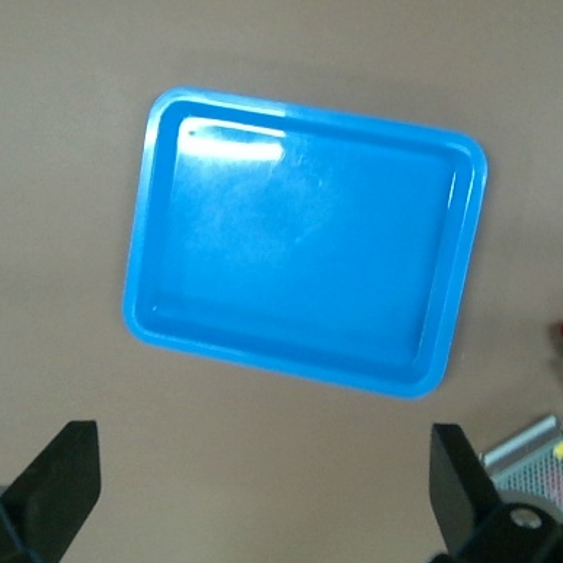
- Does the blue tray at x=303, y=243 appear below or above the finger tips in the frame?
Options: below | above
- above
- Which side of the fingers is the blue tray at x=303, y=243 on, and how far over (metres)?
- Right: 0.013 metres.
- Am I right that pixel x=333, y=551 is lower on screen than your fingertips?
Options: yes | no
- yes
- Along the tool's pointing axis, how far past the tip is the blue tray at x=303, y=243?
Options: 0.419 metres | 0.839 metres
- 0.419 metres
